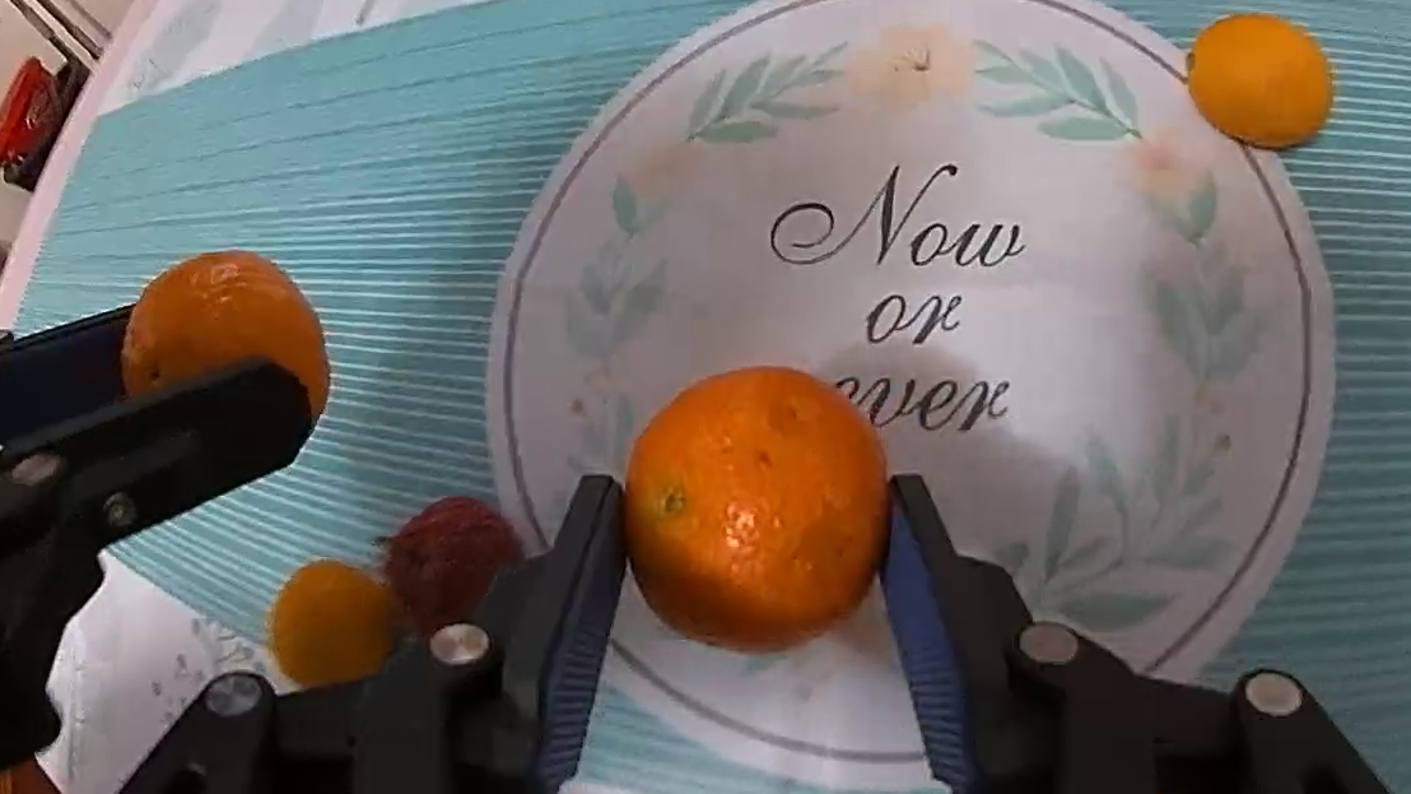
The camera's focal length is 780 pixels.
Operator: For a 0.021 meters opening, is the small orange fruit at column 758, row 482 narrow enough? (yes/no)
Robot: no
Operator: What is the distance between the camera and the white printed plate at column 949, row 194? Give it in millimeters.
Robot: The white printed plate at column 949, row 194 sits about 177 millimeters away.
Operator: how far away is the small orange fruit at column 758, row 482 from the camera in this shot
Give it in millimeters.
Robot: Its depth is about 104 millimeters.
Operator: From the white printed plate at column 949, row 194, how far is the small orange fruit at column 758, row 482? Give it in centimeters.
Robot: I'd say 9.9 centimeters.
